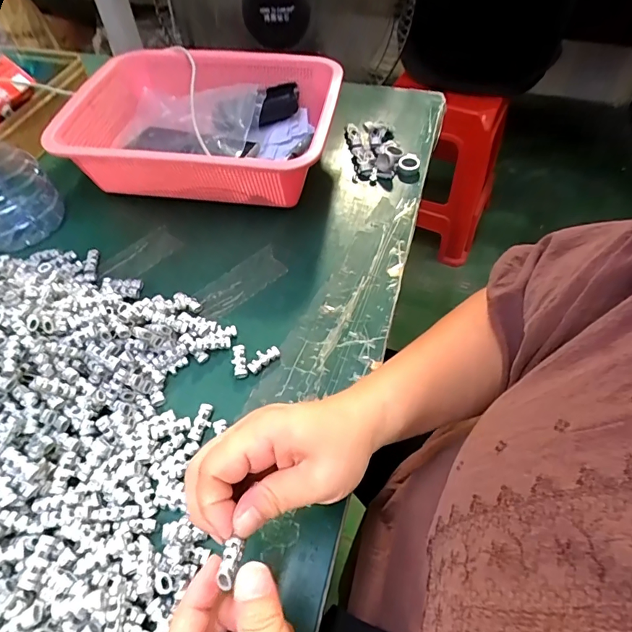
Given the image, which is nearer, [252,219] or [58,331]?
[58,331]

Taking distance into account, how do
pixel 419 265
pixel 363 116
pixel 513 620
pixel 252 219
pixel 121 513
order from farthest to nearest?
pixel 419 265 > pixel 363 116 > pixel 252 219 > pixel 121 513 > pixel 513 620

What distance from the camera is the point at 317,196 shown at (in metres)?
0.509

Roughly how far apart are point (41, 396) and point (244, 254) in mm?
226

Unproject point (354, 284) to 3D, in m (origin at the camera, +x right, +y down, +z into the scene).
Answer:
(0.038, -0.031, 0.425)

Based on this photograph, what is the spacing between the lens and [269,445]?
233 millimetres

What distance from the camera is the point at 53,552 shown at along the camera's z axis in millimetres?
281

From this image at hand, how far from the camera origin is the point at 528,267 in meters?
0.324

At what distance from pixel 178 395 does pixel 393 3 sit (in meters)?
0.628

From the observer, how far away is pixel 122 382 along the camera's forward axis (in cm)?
34.8

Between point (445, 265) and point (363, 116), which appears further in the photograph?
point (445, 265)

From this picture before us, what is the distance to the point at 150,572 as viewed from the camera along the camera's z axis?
0.273 meters

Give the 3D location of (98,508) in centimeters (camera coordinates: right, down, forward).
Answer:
(-15.1, 13.4, 29.8)

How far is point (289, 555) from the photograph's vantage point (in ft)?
0.961

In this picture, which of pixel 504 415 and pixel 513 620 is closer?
pixel 513 620

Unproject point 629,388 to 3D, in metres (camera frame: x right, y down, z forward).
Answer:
(0.133, 0.031, 0.182)

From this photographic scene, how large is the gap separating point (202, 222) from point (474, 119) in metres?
0.792

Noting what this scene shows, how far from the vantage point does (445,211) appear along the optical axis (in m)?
1.264

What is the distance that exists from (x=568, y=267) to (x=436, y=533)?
193 mm

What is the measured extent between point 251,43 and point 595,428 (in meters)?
0.679

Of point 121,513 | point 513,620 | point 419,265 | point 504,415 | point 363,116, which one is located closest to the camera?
point 513,620

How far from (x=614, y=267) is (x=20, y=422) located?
0.389 meters

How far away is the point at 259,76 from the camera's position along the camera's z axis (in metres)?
0.551
